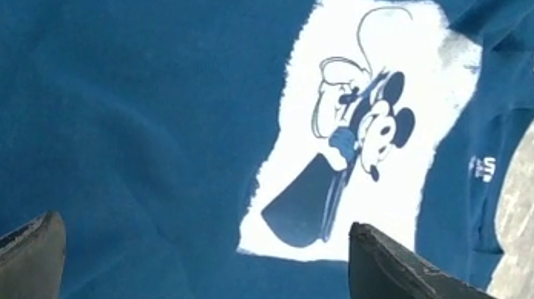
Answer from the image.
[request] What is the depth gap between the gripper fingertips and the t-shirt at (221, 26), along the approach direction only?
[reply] 0.159 m.
